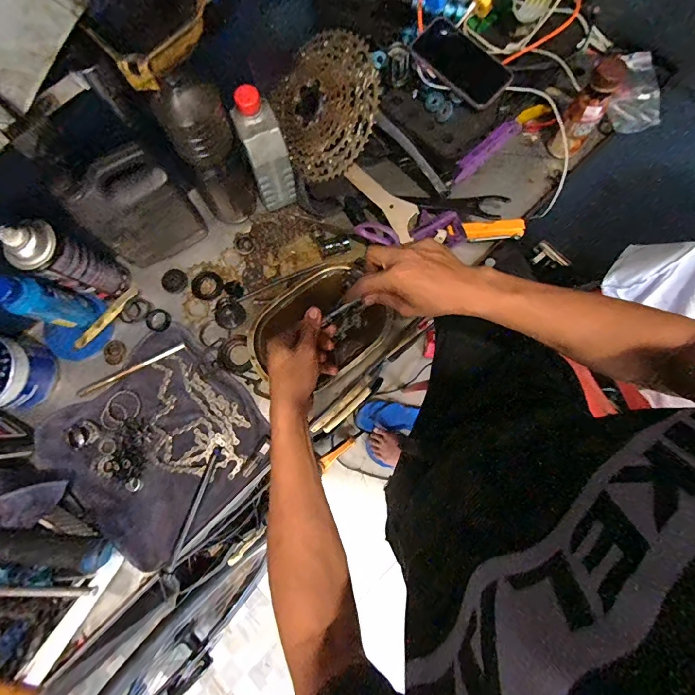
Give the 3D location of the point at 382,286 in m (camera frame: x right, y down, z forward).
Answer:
(0.040, -0.069, 0.445)

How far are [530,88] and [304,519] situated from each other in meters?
0.675

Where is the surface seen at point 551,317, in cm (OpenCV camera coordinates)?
(21.6, -3.2, 41.1)

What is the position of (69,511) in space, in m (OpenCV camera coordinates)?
(-0.388, 0.228, 0.542)

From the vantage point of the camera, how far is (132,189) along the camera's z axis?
1.569 feet

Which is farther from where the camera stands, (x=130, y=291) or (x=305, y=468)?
(x=130, y=291)

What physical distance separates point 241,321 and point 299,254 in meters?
0.142

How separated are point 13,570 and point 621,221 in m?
1.206

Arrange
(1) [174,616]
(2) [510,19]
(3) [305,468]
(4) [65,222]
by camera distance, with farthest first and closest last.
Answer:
(1) [174,616], (2) [510,19], (4) [65,222], (3) [305,468]

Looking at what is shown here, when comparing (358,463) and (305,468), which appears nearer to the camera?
(305,468)

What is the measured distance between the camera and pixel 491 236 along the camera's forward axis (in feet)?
1.926

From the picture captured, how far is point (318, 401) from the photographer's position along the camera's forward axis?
0.559 m

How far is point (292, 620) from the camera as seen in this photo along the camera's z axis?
34.4 centimetres

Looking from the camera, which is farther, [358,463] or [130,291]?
[358,463]

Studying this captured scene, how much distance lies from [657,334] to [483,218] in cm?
29.6

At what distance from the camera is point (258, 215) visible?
63.6 cm

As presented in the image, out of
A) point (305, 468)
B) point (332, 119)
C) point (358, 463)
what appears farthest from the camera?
point (358, 463)

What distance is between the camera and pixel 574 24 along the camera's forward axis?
59.5 cm

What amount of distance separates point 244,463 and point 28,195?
41.4 centimetres

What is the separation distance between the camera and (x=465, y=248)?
63.7 centimetres

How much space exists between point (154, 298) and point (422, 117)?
0.503 meters

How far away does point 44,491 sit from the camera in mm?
497

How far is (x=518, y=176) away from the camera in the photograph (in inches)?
25.57
